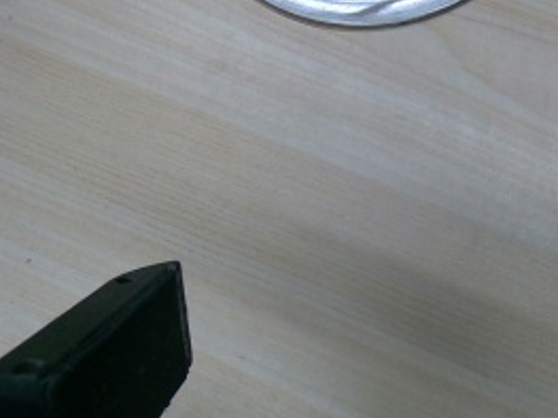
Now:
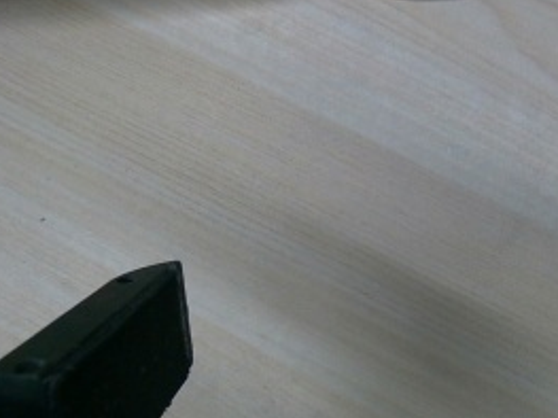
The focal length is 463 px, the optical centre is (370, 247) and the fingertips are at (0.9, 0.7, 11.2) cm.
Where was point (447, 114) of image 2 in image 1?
[403, 133]
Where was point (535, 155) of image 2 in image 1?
[488, 166]
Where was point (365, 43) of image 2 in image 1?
[322, 74]
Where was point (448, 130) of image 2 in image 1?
[404, 148]
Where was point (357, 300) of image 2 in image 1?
[329, 315]
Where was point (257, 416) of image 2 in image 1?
out of view
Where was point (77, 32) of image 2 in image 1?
[55, 85]
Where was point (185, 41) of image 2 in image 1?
[155, 85]
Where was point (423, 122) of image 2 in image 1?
[380, 142]
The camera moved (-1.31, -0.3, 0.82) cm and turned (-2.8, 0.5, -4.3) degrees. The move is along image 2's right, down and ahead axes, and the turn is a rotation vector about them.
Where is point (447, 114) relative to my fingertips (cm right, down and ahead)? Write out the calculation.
In image 1: (403, 133)
Lens distortion: small
Without the rotation = (403, 133) rotated by (2.8, -0.5, 4.3) degrees = (409, 111)
Disparity in x = 409 − 447 = -38 px
Pixels from centre = 409 − 370 = 39 px
Depth = (focal length × move right − pixels from centre × move ahead) ÷ disparity = (463 × (-1.31) − 39 × 0.82) ÷ (-38) = (-606.53 − 31.98) ÷ (-38) = -638.51 ÷ (-38) = 16.8 cm
Right of the camera = (x − centre x) × depth ÷ focal length = (447 − 370) × 16.8 ÷ 463 = 2.8 cm
Down from the camera = (y − centre y) × depth ÷ focal length = (114 − 247) × 16.8 ÷ 463 = -4.8 cm
From the fingertips = (right, down, depth) − fingertips = (2.8, -4.8, 16.8) − (0.9, 0.7, 11.2) = (1.9, -5.5, 5.6) cm
Between the fingers? no
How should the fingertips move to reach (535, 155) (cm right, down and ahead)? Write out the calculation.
In image 1: (488, 166)
Lens distortion: small
Without the rotation = (488, 166) rotated by (2.8, -0.5, 4.3) degrees = (491, 152)
Disparity in x = 491 − 535 = -44 px
Pixels from centre = 491 − 370 = 121 px
Depth = (focal length × move right − pixels from centre × move ahead) ÷ disparity = (463 × (-1.31) − 121 × 0.82) ÷ (-44) = (-606.53 − 99.22) ÷ (-44) = -705.75 ÷ (-44) = 16.0 cm
Right of the camera = (x − centre x) × depth ÷ focal length = (535 − 370) × 16.0 ÷ 463 = 5.7 cm
Down from the camera = (y − centre y) × depth ÷ focal length = (155 − 247) × 16.0 ÷ 463 = -3.2 cm
From the fingertips = (right, down, depth) − fingertips = (5.7, -3.2, 16.0) − (0.9, 0.7, 11.2) = (4.8, -3.9, 4.8) cm
Between the fingers? no
